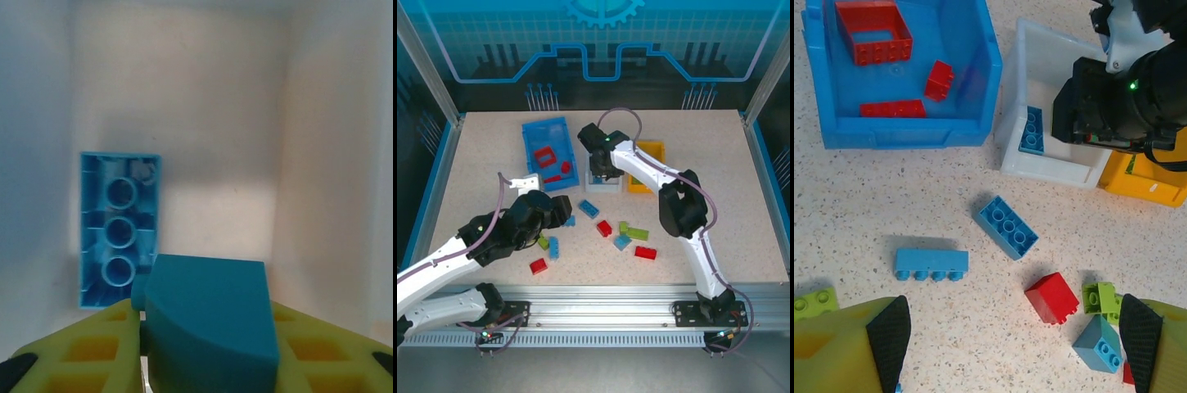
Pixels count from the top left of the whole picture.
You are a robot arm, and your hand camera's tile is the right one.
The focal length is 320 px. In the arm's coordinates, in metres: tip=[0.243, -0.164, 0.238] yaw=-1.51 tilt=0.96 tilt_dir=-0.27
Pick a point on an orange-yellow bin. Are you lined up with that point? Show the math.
Orange-yellow bin: at (1160, 185)
Spot straight below the gripper: (911, 329)
Gap right in the picture ≈ 0.283 m
Gap up in the picture ≈ 0.174 m
Picture right, in the arm's axes = (cos(yaw), sin(yaw)) = (cos(-1.51), sin(-1.51)) = (0.061, -0.998)
Picture up, in the arm's axes = (-sin(yaw), cos(yaw)) = (0.998, 0.061)
Move = gap right × picture right + gap up × picture up = 0.283 × (0.061, -0.998) + 0.174 × (0.998, 0.061) = (0.191, -0.272) m
New position = tip + move = (0.243, -0.164) + (0.191, -0.272) = (0.434, -0.436) m
Distance to move = √(0.191² + (-0.272)²) = 0.332 m
Lined up (within 0.02 m)? 0.332 ≥ 0.02, so no
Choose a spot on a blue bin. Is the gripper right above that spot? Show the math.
Blue bin: at (904, 131)
Spot straight below the gripper: (911, 329)
Gap right in the picture ≈ -0.034 m
Gap up in the picture ≈ 0.167 m
Picture right, in the arm's axes = (cos(yaw), sin(yaw)) = (cos(-1.51), sin(-1.51)) = (0.061, -0.998)
Picture up, in the arm's axes = (-sin(yaw), cos(yaw)) = (0.998, 0.061)
Move = gap right × picture right + gap up × picture up = -0.034 × (0.061, -0.998) + 0.167 × (0.998, 0.061) = (0.165, 0.044) m
New position = tip + move = (0.243, -0.164) + (0.165, 0.044) = (0.408, -0.120) m
Distance to move = √(0.165² + 0.044²) = 0.171 m
Lined up (within 0.02 m)? 0.171 ≥ 0.02, so no
